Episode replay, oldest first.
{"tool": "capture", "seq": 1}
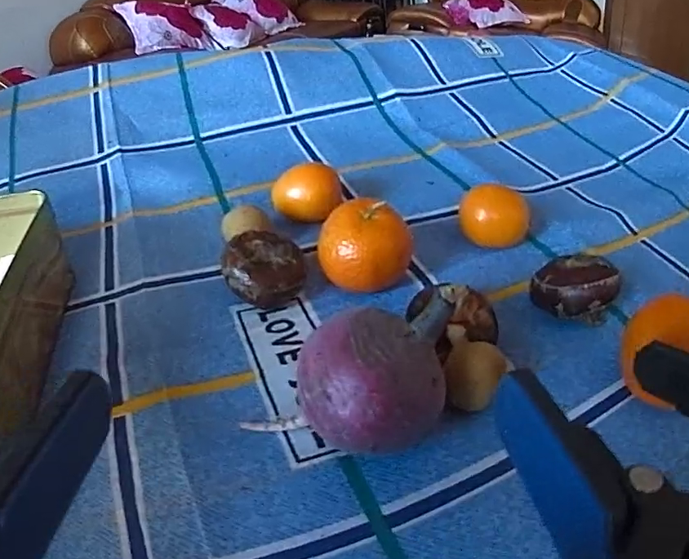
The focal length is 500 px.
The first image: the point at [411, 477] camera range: 16.6 centimeters
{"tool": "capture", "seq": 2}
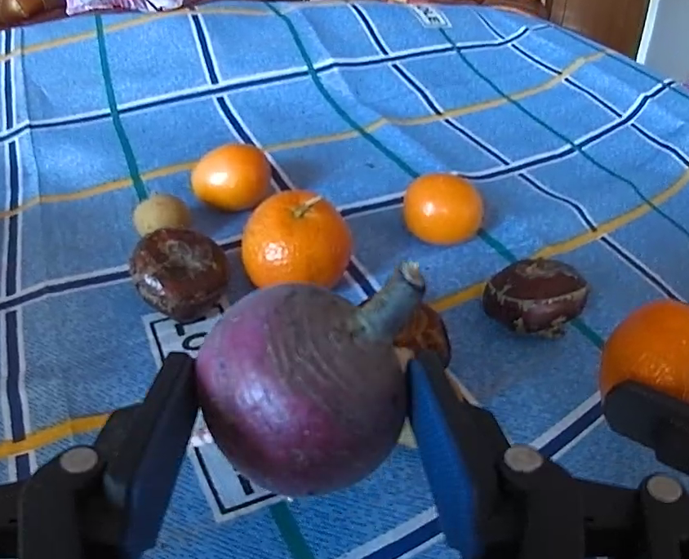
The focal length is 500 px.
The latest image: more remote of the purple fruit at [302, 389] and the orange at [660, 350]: The orange
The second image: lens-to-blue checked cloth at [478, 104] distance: 38.6 centimeters
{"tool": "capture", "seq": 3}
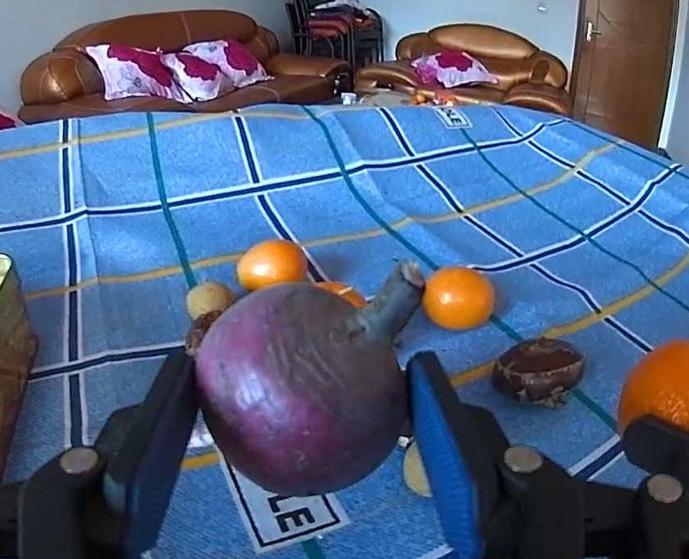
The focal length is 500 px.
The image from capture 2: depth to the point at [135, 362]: 17.8 centimeters
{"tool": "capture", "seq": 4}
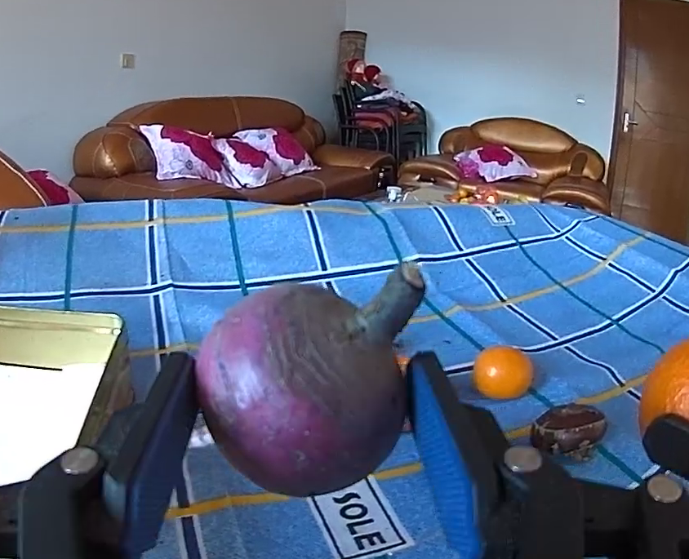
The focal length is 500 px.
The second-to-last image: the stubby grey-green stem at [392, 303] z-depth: 10.6 centimeters
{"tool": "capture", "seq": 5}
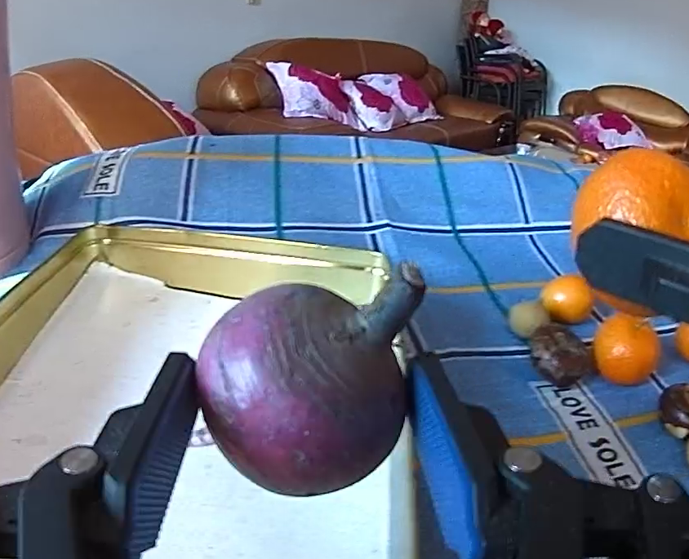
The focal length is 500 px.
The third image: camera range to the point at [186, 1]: 299.2 centimeters
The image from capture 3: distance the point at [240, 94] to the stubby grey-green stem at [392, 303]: 276.2 centimeters
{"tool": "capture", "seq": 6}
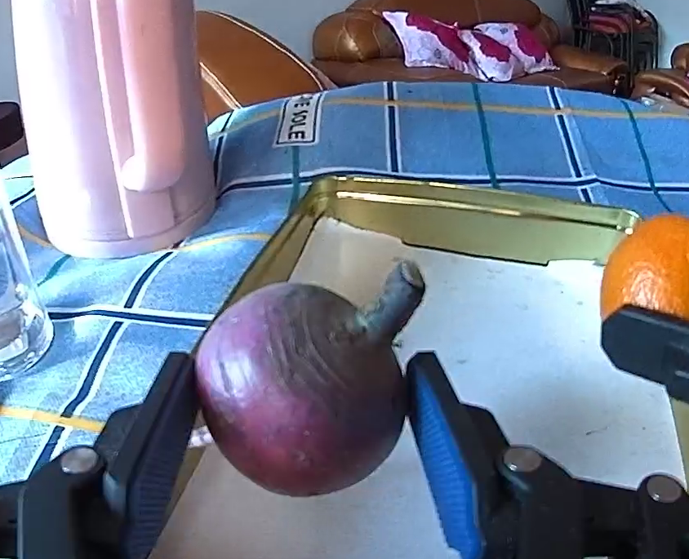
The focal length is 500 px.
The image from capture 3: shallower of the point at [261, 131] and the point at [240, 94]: The point at [261, 131]
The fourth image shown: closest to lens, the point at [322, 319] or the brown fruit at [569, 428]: The point at [322, 319]
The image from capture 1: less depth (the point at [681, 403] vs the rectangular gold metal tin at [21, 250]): The point at [681, 403]
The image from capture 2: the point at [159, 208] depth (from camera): 21.9 centimeters
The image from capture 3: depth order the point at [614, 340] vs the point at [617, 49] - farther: The point at [617, 49]
